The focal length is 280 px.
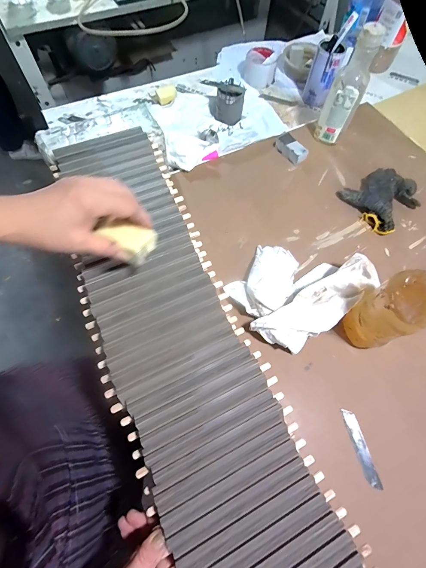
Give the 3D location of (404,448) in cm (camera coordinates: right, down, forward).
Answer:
(28.5, 24.4, 42.0)

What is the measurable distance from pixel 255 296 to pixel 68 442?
314mm

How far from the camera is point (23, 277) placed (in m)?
1.502

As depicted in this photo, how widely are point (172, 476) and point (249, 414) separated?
0.331 feet

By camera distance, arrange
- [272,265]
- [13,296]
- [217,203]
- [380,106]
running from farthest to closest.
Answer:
[13,296], [380,106], [217,203], [272,265]

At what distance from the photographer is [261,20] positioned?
1597 millimetres

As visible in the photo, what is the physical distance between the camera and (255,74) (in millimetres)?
754

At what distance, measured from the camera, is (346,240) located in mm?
544

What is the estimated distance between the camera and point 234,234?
53.6 centimetres

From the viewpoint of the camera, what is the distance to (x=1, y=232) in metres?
0.260

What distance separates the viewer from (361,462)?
1.279 ft

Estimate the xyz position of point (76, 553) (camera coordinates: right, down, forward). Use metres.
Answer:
(-0.145, 0.286, 0.300)

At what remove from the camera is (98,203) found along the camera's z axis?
0.279m

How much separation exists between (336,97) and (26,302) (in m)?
1.579

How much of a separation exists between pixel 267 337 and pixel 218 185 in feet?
1.100

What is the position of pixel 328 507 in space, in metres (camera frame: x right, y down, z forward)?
(0.116, 0.224, 0.284)

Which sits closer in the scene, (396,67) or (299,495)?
(299,495)

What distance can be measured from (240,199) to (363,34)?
1.104 ft

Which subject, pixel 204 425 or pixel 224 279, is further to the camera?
pixel 224 279

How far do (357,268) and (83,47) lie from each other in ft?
3.830

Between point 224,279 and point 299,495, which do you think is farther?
point 224,279

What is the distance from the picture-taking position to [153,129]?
0.531 meters

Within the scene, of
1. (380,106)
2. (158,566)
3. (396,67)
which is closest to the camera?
(158,566)
